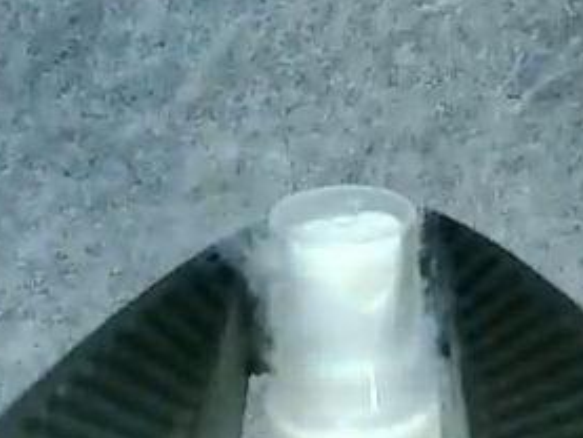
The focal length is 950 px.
The surface at (289, 325) has a depth from the camera of 5 in.
In camera coordinates, the surface at (579, 253) has a depth of 7 in.
Depth-wise, the surface at (62, 297) exceeds the surface at (135, 384) by 4 in.
